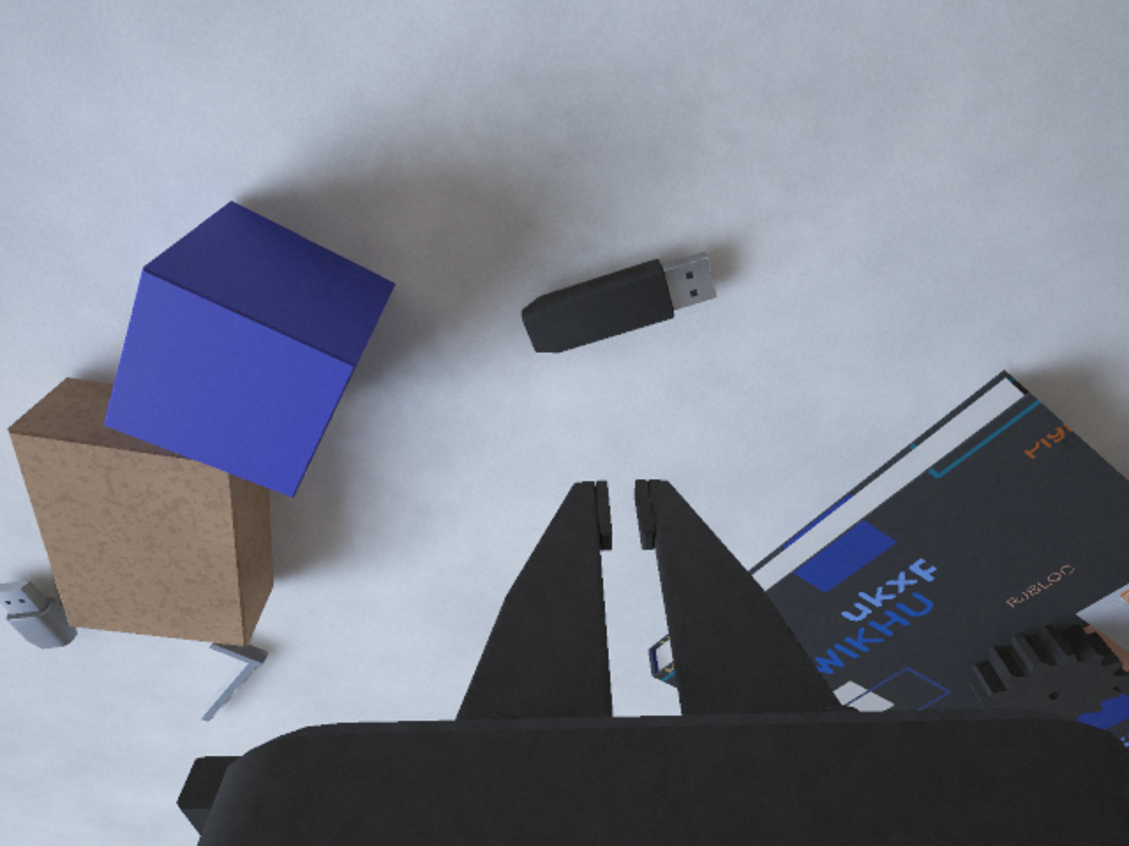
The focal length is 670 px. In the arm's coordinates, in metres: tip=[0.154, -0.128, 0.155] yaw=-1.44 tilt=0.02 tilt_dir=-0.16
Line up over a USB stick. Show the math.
USB stick: at (616, 304)
Where the gripper would land: (598, 324)
Gap right in the image ≈ 0.004 m
Gap up in the image ≈ 0.007 m
Image right, in the arm's axes = (cos(yaw), sin(yaw)) = (cos(-1.44), sin(-1.44)) = (0.130, -0.991)
Image up, in the arm's axes = (-sin(yaw), cos(yaw)) = (0.991, 0.130)
Move = gap right × image right + gap up × image up = 0.004 × (0.130, -0.991) + 0.007 × (0.991, 0.130) = (0.007, -0.003) m
Goal = tip + move = (0.154, -0.128) + (0.007, -0.003) = (0.161, -0.131) m
Length of the move = √(0.007² + (-0.003)²) = 0.008 m
Lined up before moving (within 0.02 m)? 0.008 < 0.02, so yes
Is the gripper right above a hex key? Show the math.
Hex key: at (237, 677)
Where the gripper would land: (598, 324)
Gap right in the image ≈ -0.145 m
Gap up in the image ≈ -0.153 m
Image right, in the arm's axes = (cos(yaw), sin(yaw)) = (cos(-1.44), sin(-1.44)) = (0.130, -0.991)
Image up, in the arm's axes = (-sin(yaw), cos(yaw)) = (0.991, 0.130)
Move = gap right × image right + gap up × image up = -0.145 × (0.130, -0.991) + (-0.153) × (0.991, 0.130) = (-0.170, 0.124) m
Goal = tip + move = (0.154, -0.128) + (-0.170, 0.124) = (-0.016, -0.004) m
Length of the move = √((-0.170)² + 0.124²) = 0.210 m
Lined up (within 0.02 m)? 0.210 ≥ 0.02, so no
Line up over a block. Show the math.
Block: at (244, 346)
Where the gripper would land: (598, 324)
Gap right in the image ≈ -0.078 m
Gap up in the image ≈ 0.016 m (measured parallel to the ground, though from here the point appears below the landing spot)
Image right, in the arm's axes = (cos(yaw), sin(yaw)) = (cos(-1.44), sin(-1.44)) = (0.130, -0.991)
Image up, in the arm's axes = (-sin(yaw), cos(yaw)) = (0.991, 0.130)
Move = gap right × image right + gap up × image up = -0.078 × (0.130, -0.991) + 0.016 × (0.991, 0.130) = (0.006, 0.079) m
Goal = tip + move = (0.154, -0.128) + (0.006, 0.079) = (0.160, -0.049) m
Length of the move = √(0.006² + 0.079²) = 0.079 m
Lined up before moving (within 0.02 m)? 0.079 ≥ 0.02, so no
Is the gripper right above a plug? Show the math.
Plug: at (36, 615)
Where the gripper would land: (598, 324)
Gap right in the image ≈ -0.204 m
Gap up in the image ≈ -0.108 m
Image right, in the arm's axes = (cos(yaw), sin(yaw)) = (cos(-1.44), sin(-1.44)) = (0.130, -0.991)
Image up, in the arm's axes = (-sin(yaw), cos(yaw)) = (0.991, 0.130)
Move = gap right × image right + gap up × image up = -0.204 × (0.130, -0.991) + (-0.108) × (0.991, 0.130) = (-0.134, 0.188) m
Goal = tip + move = (0.154, -0.128) + (-0.134, 0.188) = (0.020, 0.060) m
Length of the move = √((-0.134)² + 0.188²) = 0.231 m
Lined up (within 0.02 m)? 0.231 ≥ 0.02, so no
